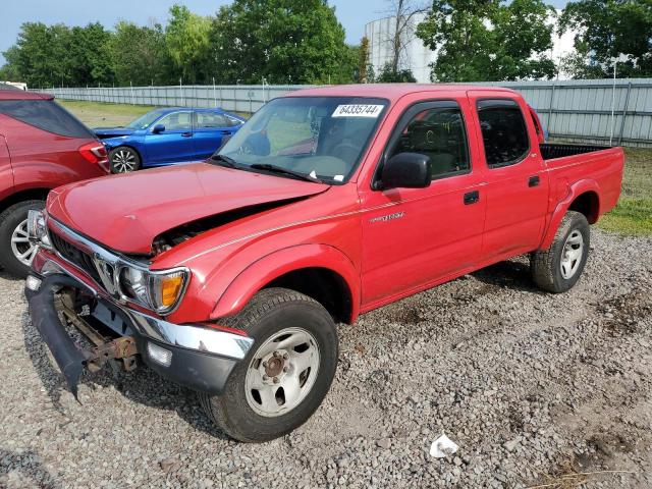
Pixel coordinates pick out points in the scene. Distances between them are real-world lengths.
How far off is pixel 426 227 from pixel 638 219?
240 inches

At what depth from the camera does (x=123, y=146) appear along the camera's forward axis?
11.8m

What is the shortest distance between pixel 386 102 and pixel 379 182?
612mm

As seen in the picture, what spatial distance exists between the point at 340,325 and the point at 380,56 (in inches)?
1838

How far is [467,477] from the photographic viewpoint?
9.00 feet

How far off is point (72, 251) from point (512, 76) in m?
27.0

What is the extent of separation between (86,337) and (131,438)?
644 millimetres

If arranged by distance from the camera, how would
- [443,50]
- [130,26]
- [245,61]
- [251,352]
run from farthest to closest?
[130,26] > [245,61] > [443,50] > [251,352]

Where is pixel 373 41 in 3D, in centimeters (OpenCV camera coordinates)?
(441, -1891, 4900)

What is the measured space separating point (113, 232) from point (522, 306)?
374 centimetres

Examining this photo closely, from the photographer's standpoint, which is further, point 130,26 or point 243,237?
point 130,26

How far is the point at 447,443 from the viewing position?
9.84ft

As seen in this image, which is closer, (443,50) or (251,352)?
(251,352)

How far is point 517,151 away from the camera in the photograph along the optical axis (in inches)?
174

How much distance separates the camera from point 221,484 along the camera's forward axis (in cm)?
269

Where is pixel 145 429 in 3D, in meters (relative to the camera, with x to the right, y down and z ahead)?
(-1.07, 1.09, 3.11)

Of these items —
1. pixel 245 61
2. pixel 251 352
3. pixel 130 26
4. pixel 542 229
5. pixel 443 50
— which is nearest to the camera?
pixel 251 352

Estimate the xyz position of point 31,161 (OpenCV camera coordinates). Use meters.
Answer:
(-3.00, -0.84, 5.35)

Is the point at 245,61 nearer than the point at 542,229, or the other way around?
the point at 542,229

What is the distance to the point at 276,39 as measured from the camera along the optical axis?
4931 cm

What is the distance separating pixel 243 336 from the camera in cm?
262

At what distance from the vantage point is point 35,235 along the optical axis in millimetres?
3715

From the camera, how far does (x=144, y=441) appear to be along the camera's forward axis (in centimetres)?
301
